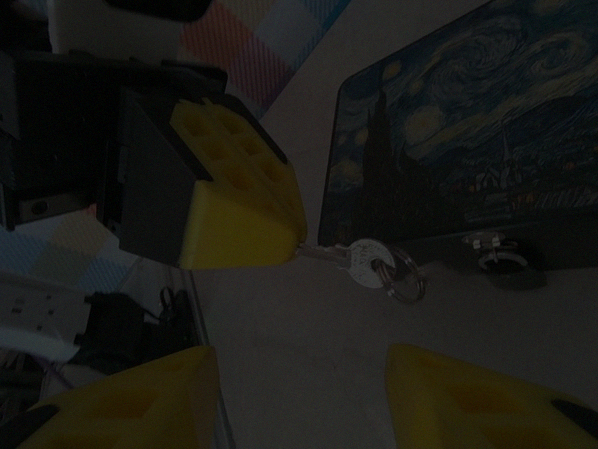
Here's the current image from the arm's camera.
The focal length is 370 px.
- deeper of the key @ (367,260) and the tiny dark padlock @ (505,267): the tiny dark padlock
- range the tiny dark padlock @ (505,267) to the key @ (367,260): 152 mm
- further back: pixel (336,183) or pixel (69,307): pixel (69,307)
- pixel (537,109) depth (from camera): 208 mm
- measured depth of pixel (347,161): 304 mm
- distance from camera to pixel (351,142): 309 mm
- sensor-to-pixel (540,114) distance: 205 mm
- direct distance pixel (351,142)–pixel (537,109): 136 mm
